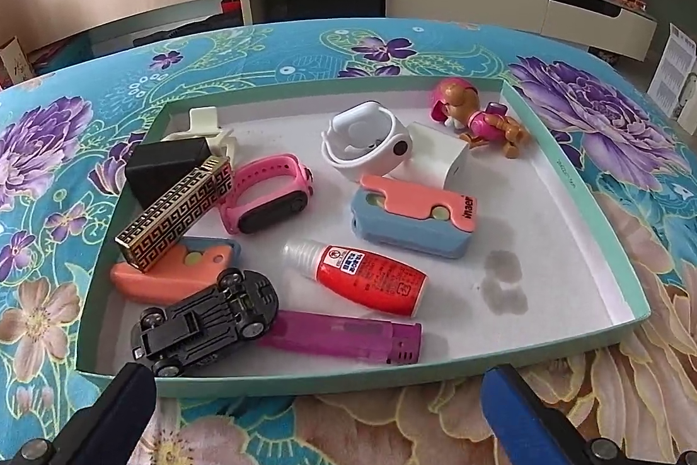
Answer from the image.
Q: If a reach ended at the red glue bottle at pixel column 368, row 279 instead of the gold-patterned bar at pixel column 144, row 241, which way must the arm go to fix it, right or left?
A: left
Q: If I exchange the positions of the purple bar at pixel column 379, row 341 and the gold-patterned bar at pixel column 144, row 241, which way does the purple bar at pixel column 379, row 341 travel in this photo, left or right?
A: left
